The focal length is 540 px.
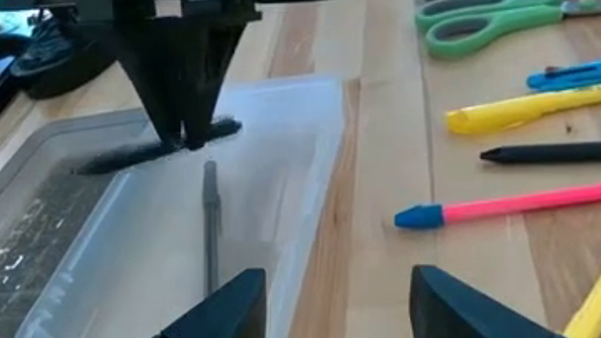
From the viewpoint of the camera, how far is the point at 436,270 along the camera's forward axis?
0.331ft

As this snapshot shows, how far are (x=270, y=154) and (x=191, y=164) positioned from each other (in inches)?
2.28

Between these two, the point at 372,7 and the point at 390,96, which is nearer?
the point at 390,96

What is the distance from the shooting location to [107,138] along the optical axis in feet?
1.42

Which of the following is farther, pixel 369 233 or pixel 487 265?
pixel 369 233

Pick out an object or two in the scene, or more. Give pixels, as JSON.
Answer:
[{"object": "clear supply box", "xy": [305, 159]}]

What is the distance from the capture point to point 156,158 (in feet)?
1.19

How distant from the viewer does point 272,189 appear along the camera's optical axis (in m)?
0.34

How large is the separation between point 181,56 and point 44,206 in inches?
8.37

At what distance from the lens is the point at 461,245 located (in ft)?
0.88

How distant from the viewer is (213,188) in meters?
0.35

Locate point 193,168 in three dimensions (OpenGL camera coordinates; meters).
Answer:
(-0.075, 0.000, -0.376)

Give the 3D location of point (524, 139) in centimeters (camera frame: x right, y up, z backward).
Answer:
(12.5, 1.6, -30.6)

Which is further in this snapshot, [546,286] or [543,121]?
[543,121]

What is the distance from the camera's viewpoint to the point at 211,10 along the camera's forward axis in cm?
24.7

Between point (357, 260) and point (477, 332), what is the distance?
20.7 cm

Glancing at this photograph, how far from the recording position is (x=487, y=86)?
0.35 meters

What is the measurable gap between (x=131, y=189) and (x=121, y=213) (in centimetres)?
1.8
